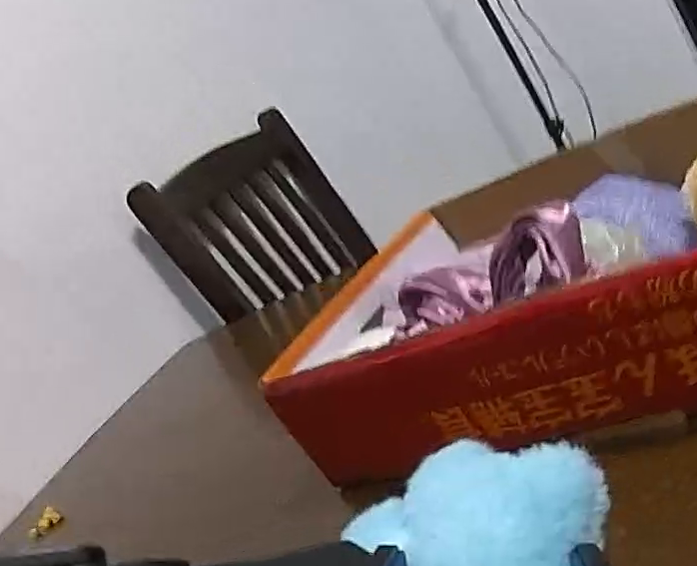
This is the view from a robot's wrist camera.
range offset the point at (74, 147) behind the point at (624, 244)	71 centimetres.
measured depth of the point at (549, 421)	29 centimetres.
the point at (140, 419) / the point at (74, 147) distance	45 centimetres.
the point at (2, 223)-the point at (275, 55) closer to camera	The point at (2, 223).
